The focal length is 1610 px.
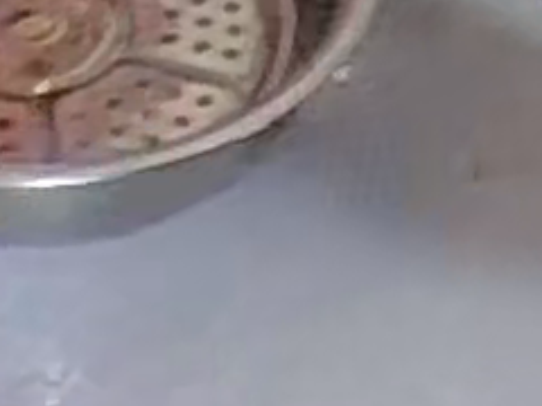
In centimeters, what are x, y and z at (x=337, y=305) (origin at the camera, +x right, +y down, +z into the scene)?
(2.3, 3.6, 57.0)

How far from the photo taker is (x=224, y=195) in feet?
1.918

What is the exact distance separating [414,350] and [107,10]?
17.1cm

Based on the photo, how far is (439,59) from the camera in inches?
26.13

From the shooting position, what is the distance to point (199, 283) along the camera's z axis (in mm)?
562

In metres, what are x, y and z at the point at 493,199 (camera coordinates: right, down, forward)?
(0.083, -0.001, 0.616)

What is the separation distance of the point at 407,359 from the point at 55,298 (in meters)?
0.124

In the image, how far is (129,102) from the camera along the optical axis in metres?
0.568

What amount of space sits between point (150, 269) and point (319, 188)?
7.5 cm

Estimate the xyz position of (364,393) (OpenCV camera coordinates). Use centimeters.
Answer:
(3.1, 6.5, 55.2)

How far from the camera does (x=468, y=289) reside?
23.04 inches

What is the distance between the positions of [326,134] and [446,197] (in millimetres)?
51

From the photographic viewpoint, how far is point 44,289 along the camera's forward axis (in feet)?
1.818

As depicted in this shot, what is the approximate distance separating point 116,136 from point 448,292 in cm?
13.1

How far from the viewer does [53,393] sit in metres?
0.542

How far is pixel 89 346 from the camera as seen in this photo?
0.547m

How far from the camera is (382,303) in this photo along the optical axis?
0.575 metres
